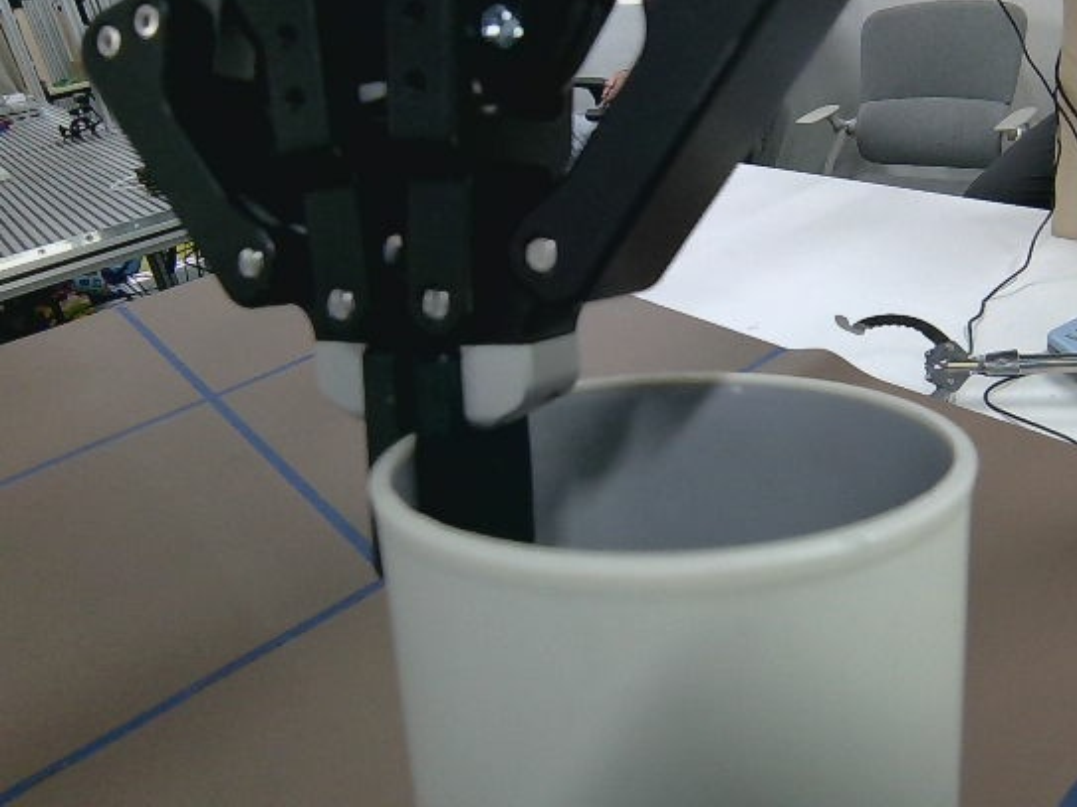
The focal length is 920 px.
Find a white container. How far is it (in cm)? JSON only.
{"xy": [728, 627], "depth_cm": 11.2}
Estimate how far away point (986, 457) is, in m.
0.64
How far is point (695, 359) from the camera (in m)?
0.84
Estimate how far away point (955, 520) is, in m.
0.12
